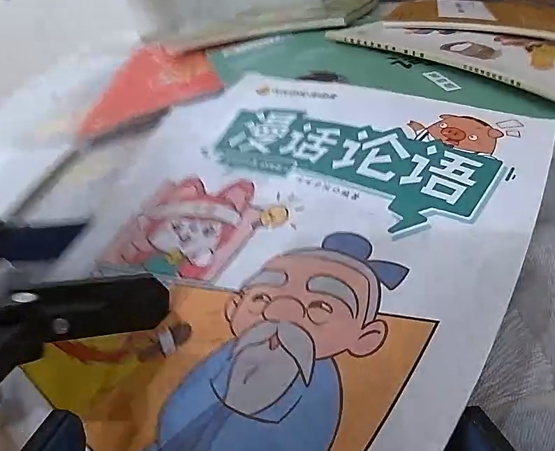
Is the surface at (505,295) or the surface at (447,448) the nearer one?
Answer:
surface at (447,448)
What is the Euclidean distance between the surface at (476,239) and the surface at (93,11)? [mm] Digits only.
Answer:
2019
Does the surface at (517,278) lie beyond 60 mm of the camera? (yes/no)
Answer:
yes
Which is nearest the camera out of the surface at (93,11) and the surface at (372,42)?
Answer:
surface at (372,42)
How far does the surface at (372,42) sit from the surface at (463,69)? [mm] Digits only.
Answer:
64
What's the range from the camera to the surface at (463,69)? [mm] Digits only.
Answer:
226
